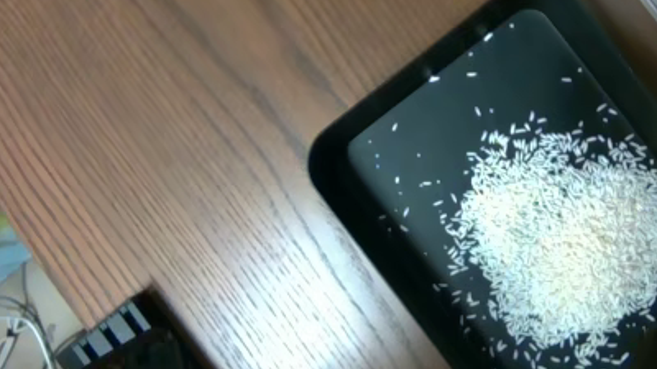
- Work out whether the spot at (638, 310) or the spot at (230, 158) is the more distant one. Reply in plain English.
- The spot at (230, 158), by depth.
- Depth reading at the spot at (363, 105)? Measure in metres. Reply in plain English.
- Depth: 0.344 meters.
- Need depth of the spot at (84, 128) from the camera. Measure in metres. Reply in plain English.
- I'd say 0.415 meters.
